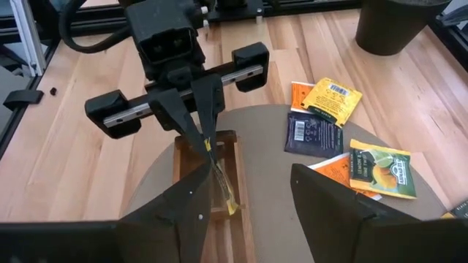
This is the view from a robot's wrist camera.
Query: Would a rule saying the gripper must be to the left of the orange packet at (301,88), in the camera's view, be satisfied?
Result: Yes.
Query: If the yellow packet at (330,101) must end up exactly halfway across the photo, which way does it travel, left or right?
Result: Left.
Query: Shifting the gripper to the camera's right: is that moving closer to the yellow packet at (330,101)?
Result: Yes.
